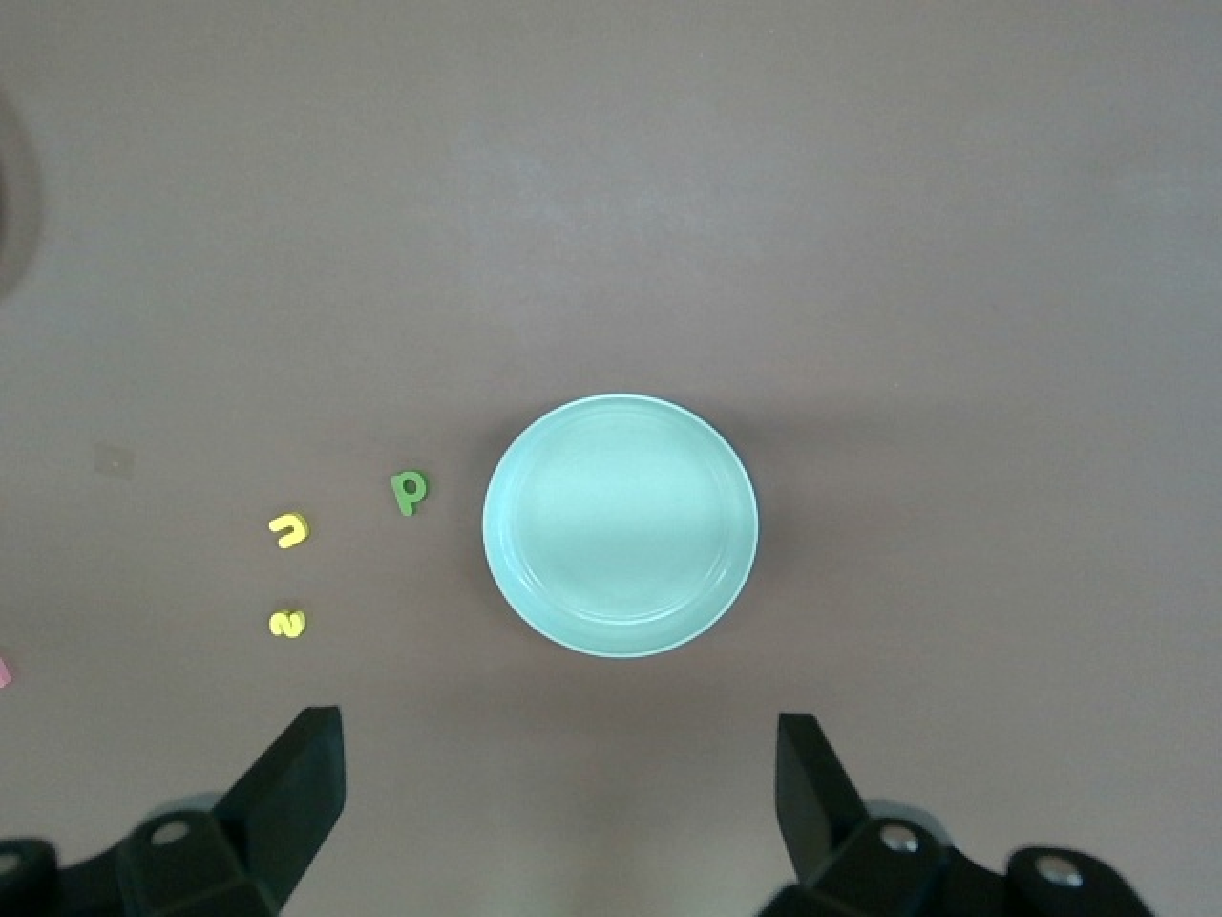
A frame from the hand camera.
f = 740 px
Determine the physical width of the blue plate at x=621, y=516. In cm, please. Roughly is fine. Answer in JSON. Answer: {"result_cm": 20}
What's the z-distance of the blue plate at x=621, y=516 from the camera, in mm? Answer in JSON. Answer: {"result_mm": 551}
